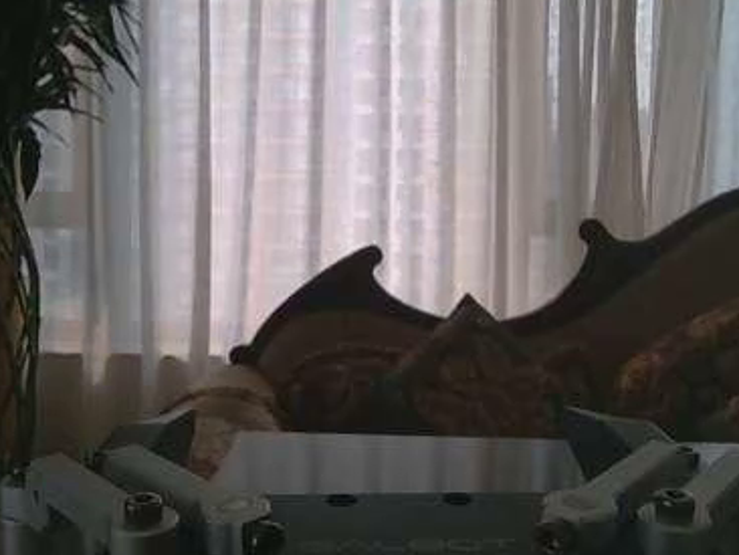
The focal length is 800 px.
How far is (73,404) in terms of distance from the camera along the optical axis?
2610 mm

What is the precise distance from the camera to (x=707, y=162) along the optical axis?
2575 mm

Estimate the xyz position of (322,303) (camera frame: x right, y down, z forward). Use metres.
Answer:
(-0.118, 0.062, 1.959)

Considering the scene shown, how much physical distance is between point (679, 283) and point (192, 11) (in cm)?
164.7

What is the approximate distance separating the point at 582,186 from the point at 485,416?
1196 mm

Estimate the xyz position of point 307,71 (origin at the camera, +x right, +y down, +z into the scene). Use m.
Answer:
(-0.197, -0.655, 2.492)

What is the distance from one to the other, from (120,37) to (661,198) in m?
1.803

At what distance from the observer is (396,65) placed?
98.31 inches

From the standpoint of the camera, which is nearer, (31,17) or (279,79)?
(31,17)

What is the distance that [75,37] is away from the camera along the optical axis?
77.95 inches

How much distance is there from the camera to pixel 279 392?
1.720 m

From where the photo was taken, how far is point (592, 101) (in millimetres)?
2536

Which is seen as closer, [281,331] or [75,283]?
[281,331]

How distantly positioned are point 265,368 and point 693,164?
5.128ft

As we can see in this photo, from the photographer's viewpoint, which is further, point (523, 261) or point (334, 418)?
point (523, 261)

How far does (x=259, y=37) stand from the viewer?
2.472 m

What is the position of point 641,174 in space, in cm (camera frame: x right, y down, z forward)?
(85.6, -32.9, 253.1)

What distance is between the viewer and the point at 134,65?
2462mm

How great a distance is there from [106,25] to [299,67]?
721 mm

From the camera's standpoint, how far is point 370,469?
663mm

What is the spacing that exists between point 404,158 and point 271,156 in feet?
1.393
